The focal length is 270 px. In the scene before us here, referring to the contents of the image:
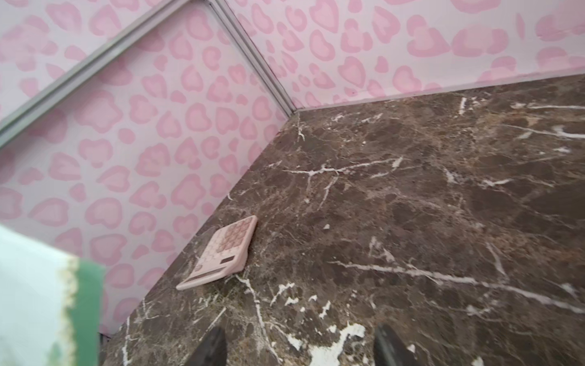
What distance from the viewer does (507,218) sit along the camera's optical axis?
0.27m

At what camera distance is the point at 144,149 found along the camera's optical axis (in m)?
0.67

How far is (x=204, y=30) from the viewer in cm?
70.3

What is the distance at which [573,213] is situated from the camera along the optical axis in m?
0.24

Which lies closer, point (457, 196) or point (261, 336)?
point (457, 196)

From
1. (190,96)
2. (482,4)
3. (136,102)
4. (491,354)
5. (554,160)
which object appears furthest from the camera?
(190,96)

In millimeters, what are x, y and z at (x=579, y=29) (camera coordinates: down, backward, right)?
(-179, -319, 358)

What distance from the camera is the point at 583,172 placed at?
25.7 centimetres

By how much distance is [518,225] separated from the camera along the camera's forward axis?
264 millimetres

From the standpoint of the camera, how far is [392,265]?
1.047 feet

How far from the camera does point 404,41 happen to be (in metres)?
0.47

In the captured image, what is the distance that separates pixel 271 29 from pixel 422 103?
0.41m

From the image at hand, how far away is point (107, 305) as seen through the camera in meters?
0.67

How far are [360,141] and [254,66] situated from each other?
1.411 feet

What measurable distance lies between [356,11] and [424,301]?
0.46 meters

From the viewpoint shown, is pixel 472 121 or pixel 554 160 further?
pixel 472 121

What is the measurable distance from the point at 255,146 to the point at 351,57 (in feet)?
1.27

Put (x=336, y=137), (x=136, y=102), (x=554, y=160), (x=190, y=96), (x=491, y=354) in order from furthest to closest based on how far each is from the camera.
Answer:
1. (x=190, y=96)
2. (x=136, y=102)
3. (x=336, y=137)
4. (x=554, y=160)
5. (x=491, y=354)

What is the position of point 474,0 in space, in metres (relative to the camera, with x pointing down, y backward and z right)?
(-0.241, -0.363, 0.257)

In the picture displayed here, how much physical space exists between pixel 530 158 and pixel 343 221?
0.764 feet

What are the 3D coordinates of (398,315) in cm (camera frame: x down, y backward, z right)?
(12.5, -28.2, 10.7)

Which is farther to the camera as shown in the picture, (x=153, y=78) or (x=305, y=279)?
(x=153, y=78)

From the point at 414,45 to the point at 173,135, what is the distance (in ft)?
1.91
